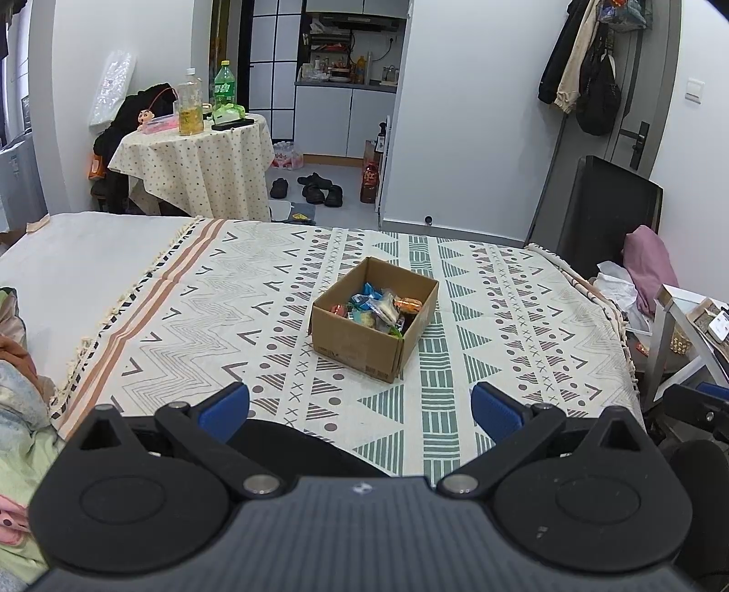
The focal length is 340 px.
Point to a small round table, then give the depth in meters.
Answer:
[196, 169], 0.902 meters

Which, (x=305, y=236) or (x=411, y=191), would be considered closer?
(x=305, y=236)

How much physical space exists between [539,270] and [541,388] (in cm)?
42.3

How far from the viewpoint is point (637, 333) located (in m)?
0.718

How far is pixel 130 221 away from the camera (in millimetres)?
882

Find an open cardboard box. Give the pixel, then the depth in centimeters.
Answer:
(360,346), 49.7 centimeters

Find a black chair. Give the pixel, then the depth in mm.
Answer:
(606, 214), 812 mm

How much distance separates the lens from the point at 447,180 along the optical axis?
172.7 centimetres

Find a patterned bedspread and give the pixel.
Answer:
(501, 328)

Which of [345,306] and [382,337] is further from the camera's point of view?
[345,306]

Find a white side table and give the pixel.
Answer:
[675,319]

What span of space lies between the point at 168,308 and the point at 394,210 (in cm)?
149.3

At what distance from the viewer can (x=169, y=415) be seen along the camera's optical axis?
0.270 feet

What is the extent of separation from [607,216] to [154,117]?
167.7 centimetres

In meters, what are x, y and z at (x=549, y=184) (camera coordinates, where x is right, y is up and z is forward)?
(1.074, 0.673, 1.632)

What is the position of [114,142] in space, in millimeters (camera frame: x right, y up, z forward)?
(-1161, 757, 1148)

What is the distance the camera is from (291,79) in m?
2.718

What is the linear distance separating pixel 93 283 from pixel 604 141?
192.8 cm

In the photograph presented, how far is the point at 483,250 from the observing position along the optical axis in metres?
0.908

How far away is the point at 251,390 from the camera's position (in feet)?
1.596

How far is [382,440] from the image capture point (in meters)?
0.446

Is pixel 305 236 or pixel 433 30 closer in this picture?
pixel 305 236
